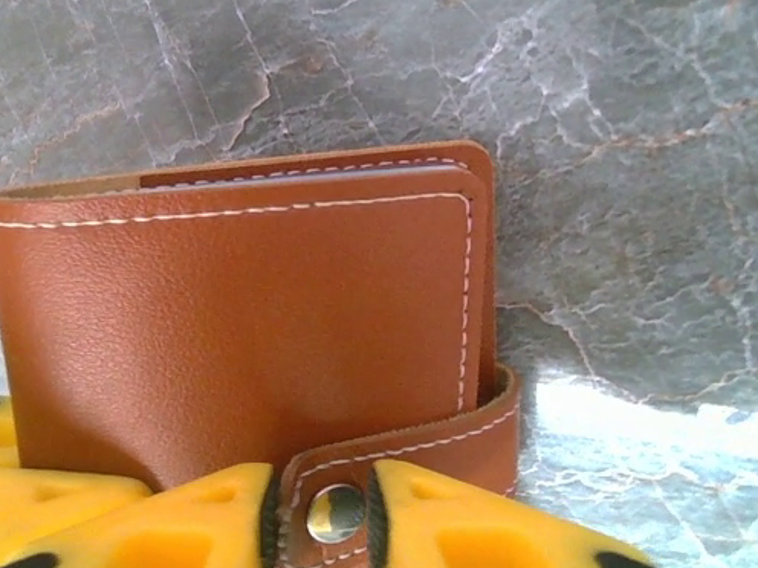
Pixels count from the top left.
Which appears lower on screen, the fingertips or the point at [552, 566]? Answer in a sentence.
In the image, the point at [552, 566] appears lower than the fingertips.
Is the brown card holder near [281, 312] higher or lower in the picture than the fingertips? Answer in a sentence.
In the picture, the brown card holder near [281, 312] appears higher than the fingertips.
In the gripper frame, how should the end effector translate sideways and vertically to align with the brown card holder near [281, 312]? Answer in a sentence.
The sideways and vertical offset from the gripper's axis to the brown card holder near [281, 312] is 0.6 cm to the left and 2.8 cm up.
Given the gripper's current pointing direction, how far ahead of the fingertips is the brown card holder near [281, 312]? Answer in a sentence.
Projected onto the approach axis, the distance from the fingertips to the brown card holder near [281, 312] comes to 0.6 cm.
